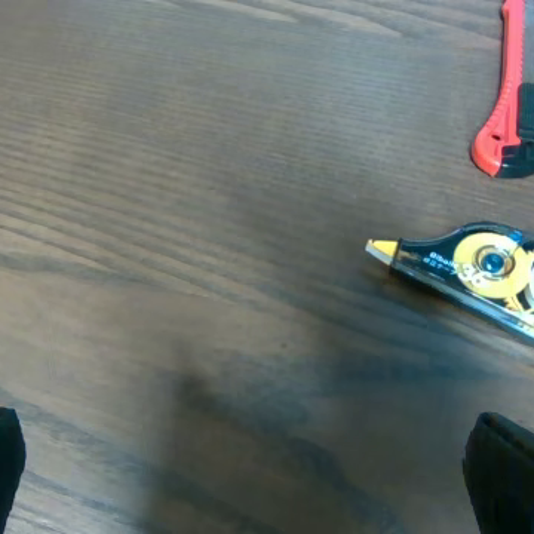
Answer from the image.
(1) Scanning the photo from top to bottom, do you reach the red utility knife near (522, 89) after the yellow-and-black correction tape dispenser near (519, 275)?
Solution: no
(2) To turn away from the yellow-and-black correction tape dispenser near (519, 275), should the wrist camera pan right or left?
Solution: left
